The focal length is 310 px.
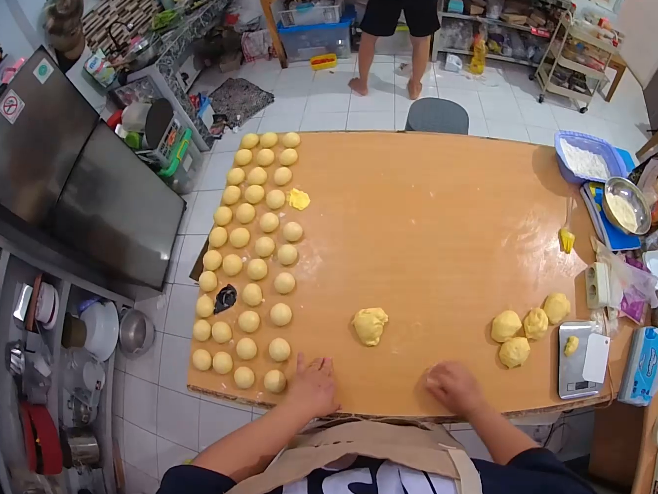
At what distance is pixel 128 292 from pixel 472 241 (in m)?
1.685

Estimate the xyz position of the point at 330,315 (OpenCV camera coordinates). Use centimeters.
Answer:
(0.2, 14.4, 63.0)

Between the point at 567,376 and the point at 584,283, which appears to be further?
the point at 584,283

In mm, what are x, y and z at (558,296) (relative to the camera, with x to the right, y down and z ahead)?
(503, 109, 525)

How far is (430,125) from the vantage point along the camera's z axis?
1155 millimetres

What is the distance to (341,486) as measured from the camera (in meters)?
0.215

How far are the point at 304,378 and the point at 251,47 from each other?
2.551 meters

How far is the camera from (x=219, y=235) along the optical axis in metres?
0.736

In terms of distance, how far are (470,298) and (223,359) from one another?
1.826ft

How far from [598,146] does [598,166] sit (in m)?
0.087

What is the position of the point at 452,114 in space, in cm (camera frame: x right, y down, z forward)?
(51.7, -57.7, 114.3)

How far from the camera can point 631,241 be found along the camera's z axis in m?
0.502

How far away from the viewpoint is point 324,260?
68.4cm

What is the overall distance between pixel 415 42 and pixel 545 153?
1243mm

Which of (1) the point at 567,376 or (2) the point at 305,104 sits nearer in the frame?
(1) the point at 567,376

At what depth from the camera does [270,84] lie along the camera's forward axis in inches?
83.21

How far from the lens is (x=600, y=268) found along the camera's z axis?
1.632 ft

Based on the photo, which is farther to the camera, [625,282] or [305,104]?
[305,104]

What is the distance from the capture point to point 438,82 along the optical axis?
6.153 feet

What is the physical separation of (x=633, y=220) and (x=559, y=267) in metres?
0.287

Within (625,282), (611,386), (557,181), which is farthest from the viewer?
(557,181)

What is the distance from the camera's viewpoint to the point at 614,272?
495 millimetres

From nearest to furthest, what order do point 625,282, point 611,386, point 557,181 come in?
1. point 611,386
2. point 625,282
3. point 557,181
